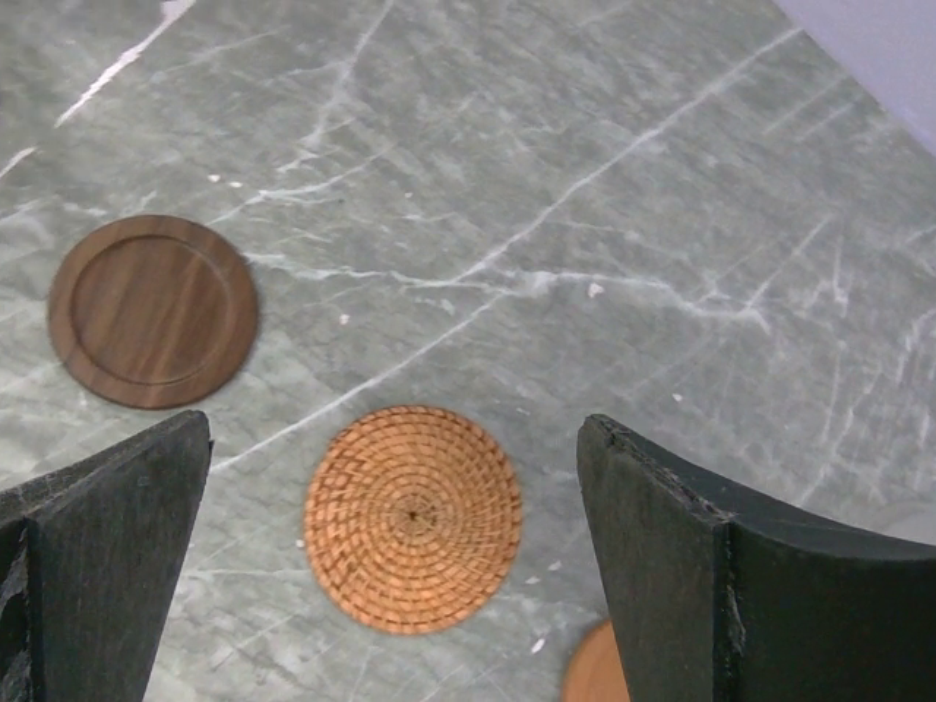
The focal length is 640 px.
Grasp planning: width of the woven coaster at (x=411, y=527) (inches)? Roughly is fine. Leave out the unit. 4
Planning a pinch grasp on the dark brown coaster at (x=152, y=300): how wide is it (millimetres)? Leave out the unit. 89
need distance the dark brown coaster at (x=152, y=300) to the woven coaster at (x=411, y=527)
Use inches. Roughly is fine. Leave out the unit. 6
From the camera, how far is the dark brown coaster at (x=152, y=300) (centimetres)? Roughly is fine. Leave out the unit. 29
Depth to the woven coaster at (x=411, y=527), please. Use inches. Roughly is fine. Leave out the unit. 12
